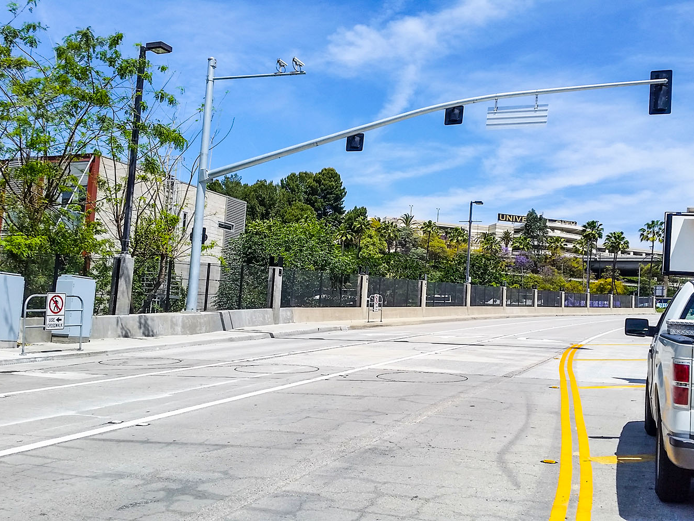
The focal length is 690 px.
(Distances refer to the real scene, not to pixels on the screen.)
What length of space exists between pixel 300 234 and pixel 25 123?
107ft

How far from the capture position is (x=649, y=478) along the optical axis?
6208mm

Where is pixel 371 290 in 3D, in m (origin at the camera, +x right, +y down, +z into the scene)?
(1.39, 1.69, 38.20)

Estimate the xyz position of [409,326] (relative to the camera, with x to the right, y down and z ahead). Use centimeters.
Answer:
(326, 341, 3562)

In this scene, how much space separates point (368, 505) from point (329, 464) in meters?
1.24

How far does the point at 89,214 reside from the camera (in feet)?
75.4

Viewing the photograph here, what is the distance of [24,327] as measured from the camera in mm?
14740

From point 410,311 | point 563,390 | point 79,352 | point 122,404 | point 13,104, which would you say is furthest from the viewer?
point 410,311

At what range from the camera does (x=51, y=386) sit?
11.2m

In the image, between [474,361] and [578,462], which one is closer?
[578,462]

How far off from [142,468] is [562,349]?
17.3 m

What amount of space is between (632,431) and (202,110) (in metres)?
21.9

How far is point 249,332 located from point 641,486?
1963cm

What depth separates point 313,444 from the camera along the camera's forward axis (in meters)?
7.26

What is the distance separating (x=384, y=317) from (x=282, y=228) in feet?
54.1

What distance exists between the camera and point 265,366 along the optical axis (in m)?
14.6

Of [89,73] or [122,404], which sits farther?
[89,73]

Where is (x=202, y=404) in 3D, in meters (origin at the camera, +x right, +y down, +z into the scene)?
(-2.00, 1.99, 9.60)

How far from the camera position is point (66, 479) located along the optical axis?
583cm

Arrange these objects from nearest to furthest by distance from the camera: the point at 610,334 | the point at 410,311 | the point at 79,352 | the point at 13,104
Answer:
1. the point at 79,352
2. the point at 13,104
3. the point at 610,334
4. the point at 410,311

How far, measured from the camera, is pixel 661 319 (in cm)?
776

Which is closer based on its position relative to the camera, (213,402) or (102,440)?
(102,440)

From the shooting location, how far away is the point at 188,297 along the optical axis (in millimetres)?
21902
